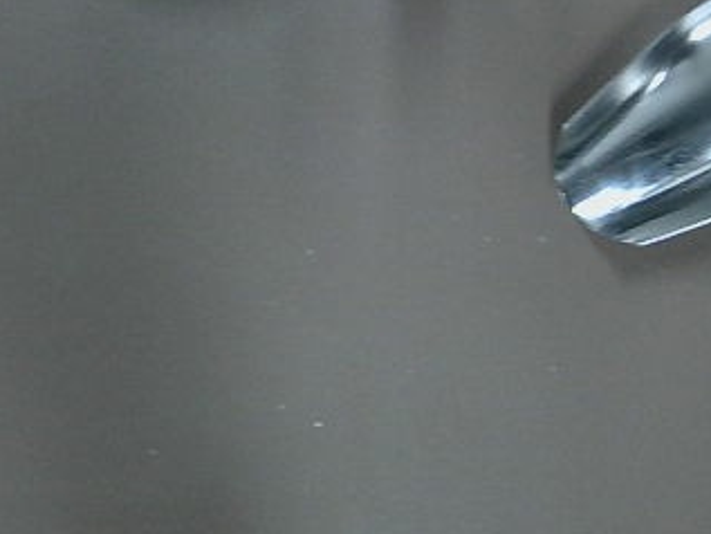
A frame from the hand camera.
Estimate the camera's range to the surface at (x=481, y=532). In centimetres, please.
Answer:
51.2 cm.
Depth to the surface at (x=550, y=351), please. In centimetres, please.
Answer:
51.8 cm.
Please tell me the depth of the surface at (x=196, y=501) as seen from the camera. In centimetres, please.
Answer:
50.3 cm.
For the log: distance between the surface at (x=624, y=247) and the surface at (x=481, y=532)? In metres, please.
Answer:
0.156 m.
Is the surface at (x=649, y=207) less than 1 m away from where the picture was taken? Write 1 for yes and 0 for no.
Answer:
1
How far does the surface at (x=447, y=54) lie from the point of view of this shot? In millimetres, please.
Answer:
519 mm.
